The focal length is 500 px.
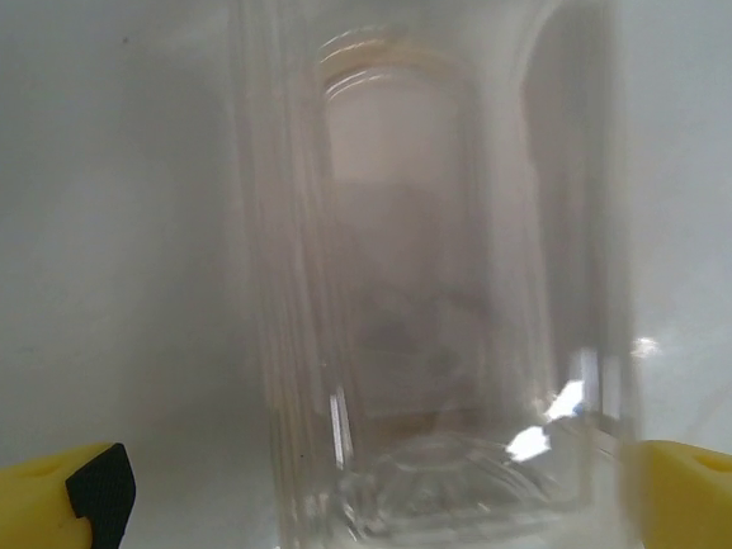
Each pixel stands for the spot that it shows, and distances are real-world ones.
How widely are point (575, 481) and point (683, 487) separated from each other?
43 millimetres

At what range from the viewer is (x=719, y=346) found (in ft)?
0.406

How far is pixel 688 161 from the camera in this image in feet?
0.406

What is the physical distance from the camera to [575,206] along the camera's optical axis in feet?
0.396

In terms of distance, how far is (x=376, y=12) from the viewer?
0.119 m

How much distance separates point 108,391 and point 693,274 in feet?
0.471

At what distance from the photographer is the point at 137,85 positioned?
0.115m

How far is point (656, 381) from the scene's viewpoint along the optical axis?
0.122 m

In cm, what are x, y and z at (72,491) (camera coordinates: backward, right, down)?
(-7.8, -4.6, 3.4)

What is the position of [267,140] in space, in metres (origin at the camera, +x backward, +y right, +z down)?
(-0.116, -0.023, -0.031)

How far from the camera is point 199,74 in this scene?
4.56 inches

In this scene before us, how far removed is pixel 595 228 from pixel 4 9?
14.5cm

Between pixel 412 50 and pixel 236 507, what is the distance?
0.115 meters

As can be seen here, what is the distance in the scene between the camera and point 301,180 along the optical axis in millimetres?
116

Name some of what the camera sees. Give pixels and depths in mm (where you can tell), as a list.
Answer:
- tabletop (103, 232): 114 mm
- clear bottle (433, 334)
